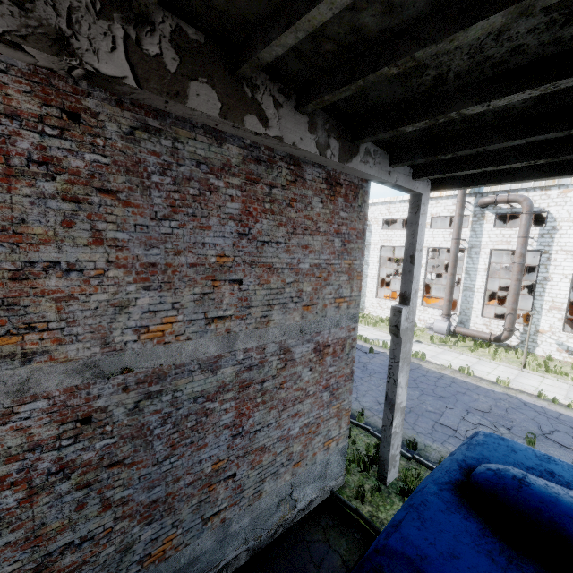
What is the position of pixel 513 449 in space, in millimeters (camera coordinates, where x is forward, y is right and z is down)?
(3680, 2915, 2099)

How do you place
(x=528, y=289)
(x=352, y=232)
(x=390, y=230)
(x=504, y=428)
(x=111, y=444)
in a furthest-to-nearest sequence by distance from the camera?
(x=528, y=289) → (x=390, y=230) → (x=504, y=428) → (x=352, y=232) → (x=111, y=444)

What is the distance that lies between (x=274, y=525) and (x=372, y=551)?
4.63 meters

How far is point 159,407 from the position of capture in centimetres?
411

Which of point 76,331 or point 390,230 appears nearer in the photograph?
point 76,331

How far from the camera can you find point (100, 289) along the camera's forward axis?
3.44 metres

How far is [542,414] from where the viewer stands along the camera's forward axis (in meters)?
11.7

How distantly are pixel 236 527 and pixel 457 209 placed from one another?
23.5m

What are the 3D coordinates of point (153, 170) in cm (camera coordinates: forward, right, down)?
(364, -169, -147)

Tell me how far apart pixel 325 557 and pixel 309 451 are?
6.20ft

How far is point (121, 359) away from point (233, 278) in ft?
6.22

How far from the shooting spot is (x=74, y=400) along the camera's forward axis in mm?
3418

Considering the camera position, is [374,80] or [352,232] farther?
[352,232]

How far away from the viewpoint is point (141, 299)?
3750 mm

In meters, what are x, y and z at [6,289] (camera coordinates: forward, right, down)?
(2.91, -2.84, 0.03)

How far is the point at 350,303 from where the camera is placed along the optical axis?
22.2 ft

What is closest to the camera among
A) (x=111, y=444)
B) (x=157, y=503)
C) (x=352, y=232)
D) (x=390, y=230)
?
(x=111, y=444)

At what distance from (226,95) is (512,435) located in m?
13.4

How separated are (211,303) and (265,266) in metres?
1.15

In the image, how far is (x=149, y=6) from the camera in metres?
2.57

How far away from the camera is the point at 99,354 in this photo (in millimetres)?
3525

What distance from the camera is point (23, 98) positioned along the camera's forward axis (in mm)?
2809

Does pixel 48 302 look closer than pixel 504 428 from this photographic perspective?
Yes
